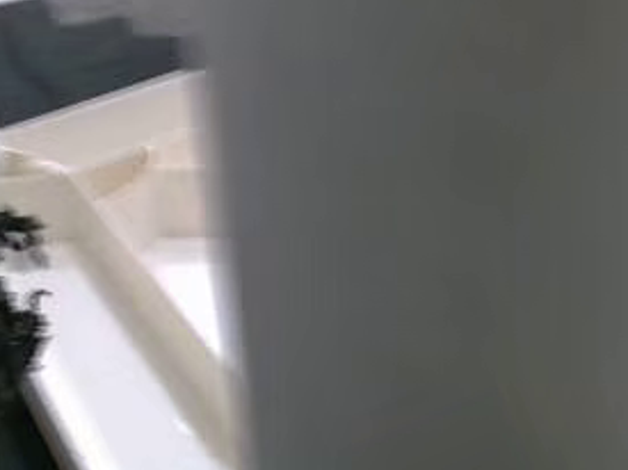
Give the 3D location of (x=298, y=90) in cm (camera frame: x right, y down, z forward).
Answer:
(-0.1, -0.8, 4.9)

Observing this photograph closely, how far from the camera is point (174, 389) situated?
31.2 cm

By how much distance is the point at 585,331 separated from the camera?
5.3 cm

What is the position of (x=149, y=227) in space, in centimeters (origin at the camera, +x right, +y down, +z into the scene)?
(-7.2, -0.4, 39.6)

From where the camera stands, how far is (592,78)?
4.5cm

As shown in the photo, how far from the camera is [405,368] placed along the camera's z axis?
0.056 meters

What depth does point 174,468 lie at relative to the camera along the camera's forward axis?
288mm

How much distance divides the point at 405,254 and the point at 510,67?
1.2 centimetres

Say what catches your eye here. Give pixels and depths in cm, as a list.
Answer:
- gripped leg [478,179]: 4.8 cm

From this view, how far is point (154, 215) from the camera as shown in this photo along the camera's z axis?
39.9 centimetres

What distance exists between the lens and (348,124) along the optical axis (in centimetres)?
4.9

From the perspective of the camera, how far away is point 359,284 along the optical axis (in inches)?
2.13
